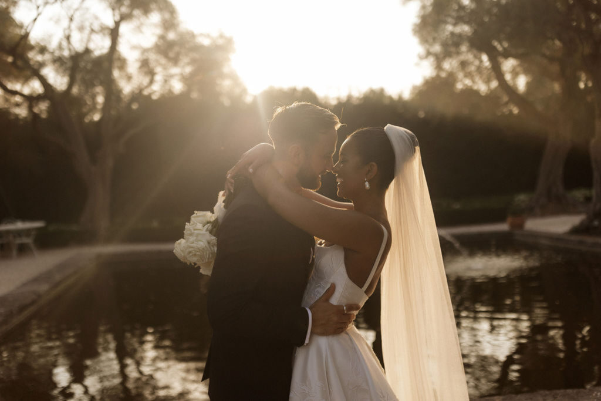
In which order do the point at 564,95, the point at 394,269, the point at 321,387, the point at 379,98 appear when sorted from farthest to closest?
1. the point at 379,98
2. the point at 564,95
3. the point at 394,269
4. the point at 321,387

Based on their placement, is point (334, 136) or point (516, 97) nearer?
point (334, 136)

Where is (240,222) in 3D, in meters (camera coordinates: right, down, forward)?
(-0.19, 0.07, 1.82)

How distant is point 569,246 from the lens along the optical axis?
12805 mm

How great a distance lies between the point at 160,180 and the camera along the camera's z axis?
20.6 meters

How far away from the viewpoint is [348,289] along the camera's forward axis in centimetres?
210

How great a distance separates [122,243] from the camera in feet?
60.6

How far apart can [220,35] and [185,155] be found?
4.60 metres

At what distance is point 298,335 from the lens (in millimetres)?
1907

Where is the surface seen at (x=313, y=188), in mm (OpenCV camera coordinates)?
(48, -45, 2182)

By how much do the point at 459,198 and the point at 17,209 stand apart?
1598 centimetres

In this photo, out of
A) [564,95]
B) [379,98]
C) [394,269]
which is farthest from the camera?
[379,98]

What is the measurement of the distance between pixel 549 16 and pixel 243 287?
44.4 feet

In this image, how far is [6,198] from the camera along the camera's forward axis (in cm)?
1942

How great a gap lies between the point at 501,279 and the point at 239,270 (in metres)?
8.57

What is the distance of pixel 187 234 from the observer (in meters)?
2.21

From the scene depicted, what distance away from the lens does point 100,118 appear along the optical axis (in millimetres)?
20297

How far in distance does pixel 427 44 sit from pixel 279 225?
18.1 metres

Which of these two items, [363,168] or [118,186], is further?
[118,186]

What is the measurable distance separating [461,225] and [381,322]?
1696 centimetres

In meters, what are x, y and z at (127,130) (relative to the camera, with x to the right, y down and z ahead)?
(-6.29, -2.56, 20.67)

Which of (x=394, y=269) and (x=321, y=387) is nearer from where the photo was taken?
(x=321, y=387)

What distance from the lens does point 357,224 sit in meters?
2.03
